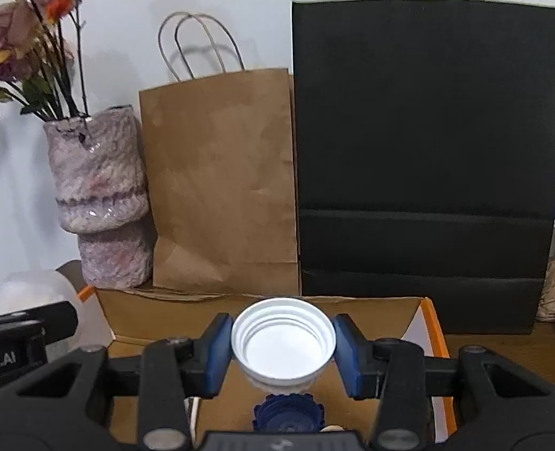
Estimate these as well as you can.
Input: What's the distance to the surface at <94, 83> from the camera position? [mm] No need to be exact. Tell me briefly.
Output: That's 525 mm.
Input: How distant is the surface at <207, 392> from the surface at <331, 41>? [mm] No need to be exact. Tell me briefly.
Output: Just about 319 mm.
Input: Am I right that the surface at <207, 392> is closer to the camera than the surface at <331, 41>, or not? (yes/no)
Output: yes
